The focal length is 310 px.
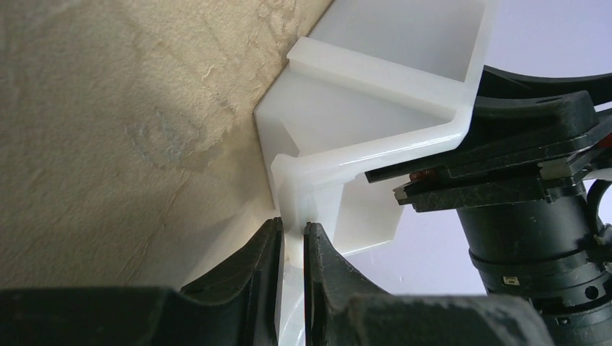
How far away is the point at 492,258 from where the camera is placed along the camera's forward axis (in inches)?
6.06

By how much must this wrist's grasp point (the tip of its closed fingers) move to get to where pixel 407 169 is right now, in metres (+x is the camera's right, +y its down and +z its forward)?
(0.055, -0.028, 0.004)

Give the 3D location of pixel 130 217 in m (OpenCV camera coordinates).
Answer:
(-0.047, 0.011, 0.081)

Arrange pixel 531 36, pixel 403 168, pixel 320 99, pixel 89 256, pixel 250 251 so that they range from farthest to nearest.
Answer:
pixel 531 36, pixel 403 168, pixel 320 99, pixel 250 251, pixel 89 256

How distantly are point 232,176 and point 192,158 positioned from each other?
33 millimetres

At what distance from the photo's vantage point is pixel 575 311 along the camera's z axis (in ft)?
0.463

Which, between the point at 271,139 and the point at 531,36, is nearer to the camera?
the point at 271,139

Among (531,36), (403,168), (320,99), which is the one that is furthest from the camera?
(531,36)

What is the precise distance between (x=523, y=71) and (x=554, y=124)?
0.530 meters

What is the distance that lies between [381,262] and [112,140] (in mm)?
608

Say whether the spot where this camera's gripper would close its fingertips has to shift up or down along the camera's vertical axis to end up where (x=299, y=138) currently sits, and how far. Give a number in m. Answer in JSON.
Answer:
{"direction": "up", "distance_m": 0.039}

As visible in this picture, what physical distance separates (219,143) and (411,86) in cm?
7.5

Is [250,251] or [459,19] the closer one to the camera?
[250,251]

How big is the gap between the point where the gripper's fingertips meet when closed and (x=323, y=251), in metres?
0.050

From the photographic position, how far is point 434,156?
0.141m

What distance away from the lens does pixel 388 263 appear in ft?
2.012

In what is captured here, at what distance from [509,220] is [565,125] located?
0.180 ft

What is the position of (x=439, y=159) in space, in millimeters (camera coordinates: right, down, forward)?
(58, -7, 138)

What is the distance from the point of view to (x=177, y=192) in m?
0.097

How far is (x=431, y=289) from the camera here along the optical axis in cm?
59.3

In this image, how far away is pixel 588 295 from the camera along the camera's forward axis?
141 millimetres

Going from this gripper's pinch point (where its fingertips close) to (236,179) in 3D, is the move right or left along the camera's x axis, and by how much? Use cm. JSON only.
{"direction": "left", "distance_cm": 2.4}

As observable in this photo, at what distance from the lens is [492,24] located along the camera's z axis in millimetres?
136

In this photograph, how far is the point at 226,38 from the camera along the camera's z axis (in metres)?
0.092

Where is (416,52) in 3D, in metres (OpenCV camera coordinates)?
(0.045, -0.052, 0.132)

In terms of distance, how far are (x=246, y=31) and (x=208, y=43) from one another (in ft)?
0.067

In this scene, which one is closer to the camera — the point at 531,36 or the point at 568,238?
the point at 568,238
